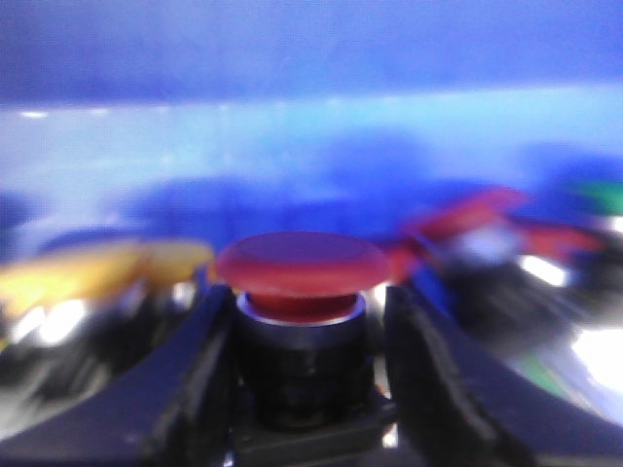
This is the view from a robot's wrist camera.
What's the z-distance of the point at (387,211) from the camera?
It's about 0.205 m away.

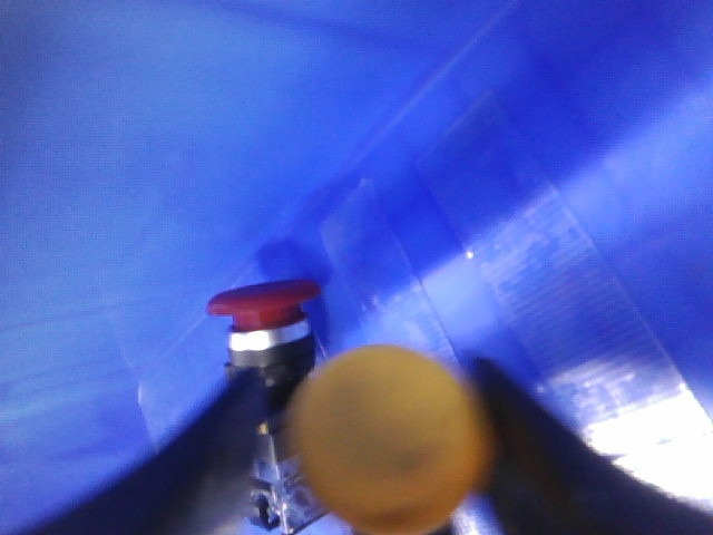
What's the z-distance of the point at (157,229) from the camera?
It's about 0.165 m away.

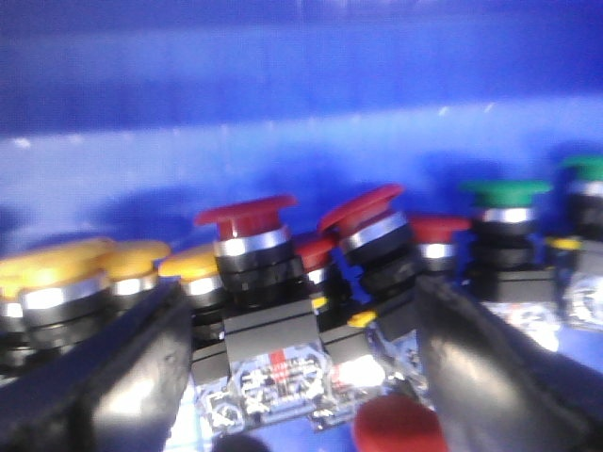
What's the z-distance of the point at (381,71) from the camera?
It's about 0.228 m away.

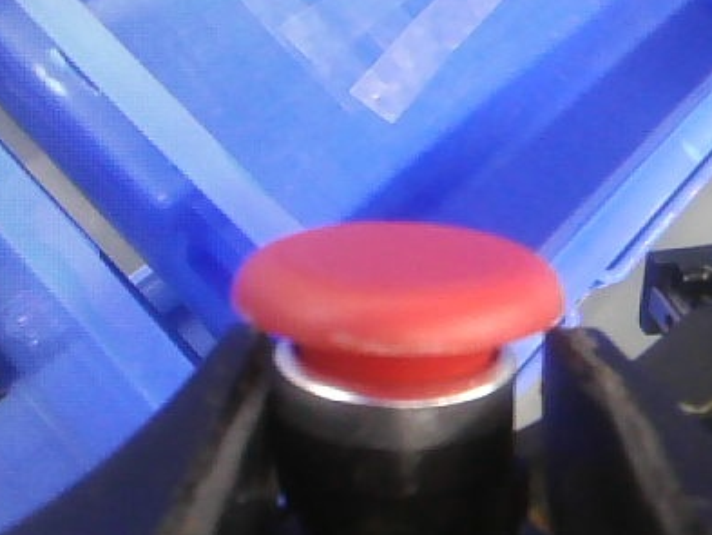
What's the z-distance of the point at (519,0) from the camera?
It's about 0.545 m away.

